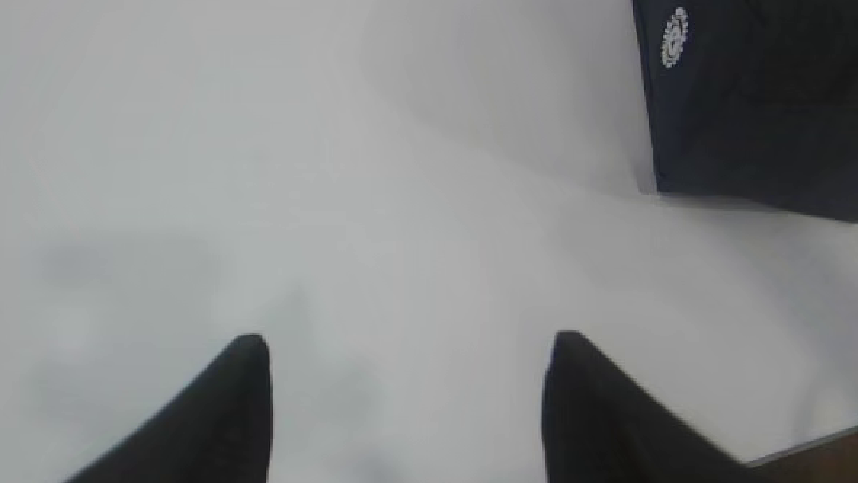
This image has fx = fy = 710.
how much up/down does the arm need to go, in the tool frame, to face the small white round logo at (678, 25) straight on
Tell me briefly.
I'd say 12 mm up.
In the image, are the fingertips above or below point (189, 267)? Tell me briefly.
The fingertips appear below point (189, 267) in the image.
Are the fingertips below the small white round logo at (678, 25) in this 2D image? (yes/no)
Yes.
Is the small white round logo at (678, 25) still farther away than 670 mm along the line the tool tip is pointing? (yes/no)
No.
